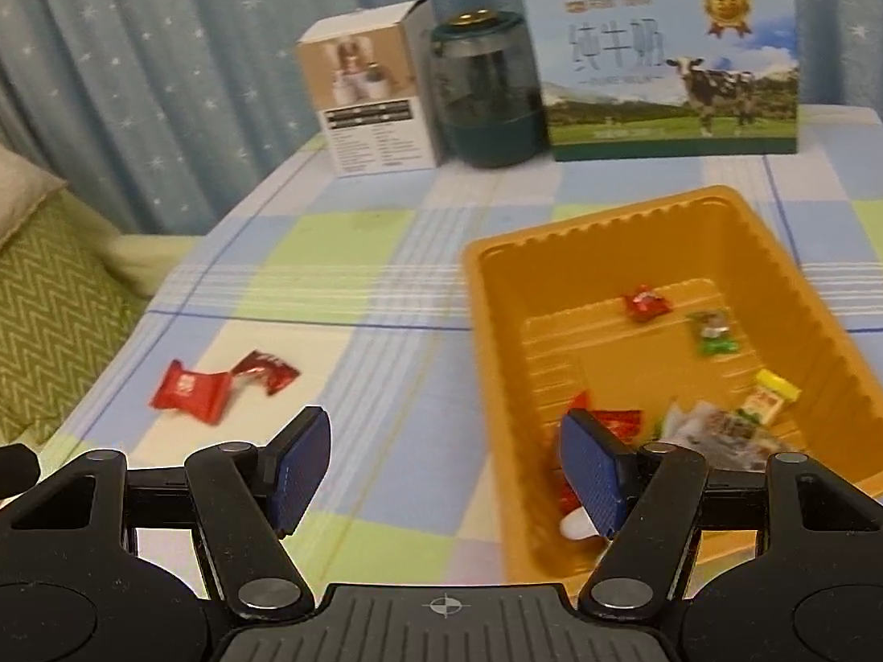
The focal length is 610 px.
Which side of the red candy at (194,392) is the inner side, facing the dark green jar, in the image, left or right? right
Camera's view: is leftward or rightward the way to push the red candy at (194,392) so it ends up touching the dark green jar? rightward
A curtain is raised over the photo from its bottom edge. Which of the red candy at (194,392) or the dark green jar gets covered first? the red candy
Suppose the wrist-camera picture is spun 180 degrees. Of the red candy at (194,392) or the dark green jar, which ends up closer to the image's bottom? the dark green jar
